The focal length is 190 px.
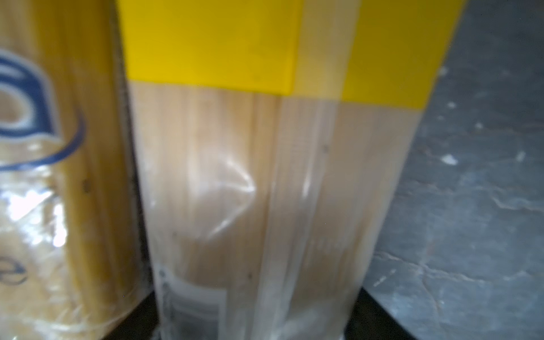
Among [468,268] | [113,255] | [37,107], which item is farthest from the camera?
[468,268]

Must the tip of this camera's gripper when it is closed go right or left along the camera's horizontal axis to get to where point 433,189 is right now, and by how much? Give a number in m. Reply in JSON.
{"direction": "right", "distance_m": 0.072}

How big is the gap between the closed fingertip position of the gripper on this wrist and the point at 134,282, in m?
0.053

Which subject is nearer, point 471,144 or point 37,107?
point 37,107

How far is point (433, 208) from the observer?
0.081 metres

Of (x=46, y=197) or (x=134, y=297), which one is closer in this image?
(x=46, y=197)

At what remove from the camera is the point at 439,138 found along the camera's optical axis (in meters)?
0.071

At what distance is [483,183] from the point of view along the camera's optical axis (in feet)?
0.252

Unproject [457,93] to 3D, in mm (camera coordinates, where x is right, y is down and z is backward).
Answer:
(68, -25, -65)

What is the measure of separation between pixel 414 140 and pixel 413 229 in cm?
3.9

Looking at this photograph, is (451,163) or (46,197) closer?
(46,197)

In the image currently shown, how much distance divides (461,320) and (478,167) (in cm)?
8.8

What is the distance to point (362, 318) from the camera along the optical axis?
68mm

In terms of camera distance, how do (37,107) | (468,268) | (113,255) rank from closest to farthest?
(37,107), (113,255), (468,268)

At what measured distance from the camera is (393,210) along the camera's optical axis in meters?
0.082

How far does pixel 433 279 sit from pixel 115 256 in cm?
14.1

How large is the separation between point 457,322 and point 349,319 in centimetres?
8.2

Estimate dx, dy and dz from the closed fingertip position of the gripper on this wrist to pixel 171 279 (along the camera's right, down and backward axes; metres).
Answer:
(-0.025, -0.021, 0.039)

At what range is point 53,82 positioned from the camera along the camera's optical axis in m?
0.043

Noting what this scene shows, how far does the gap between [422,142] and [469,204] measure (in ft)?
0.122

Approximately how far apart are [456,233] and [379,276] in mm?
38

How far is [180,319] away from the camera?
0.060 metres

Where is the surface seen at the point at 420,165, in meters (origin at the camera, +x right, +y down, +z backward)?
(0.063, -0.002, -0.074)

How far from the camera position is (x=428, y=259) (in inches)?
3.56

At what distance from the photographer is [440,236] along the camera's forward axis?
8.6 centimetres

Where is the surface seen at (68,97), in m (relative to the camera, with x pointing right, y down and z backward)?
(-0.045, -0.016, -0.045)
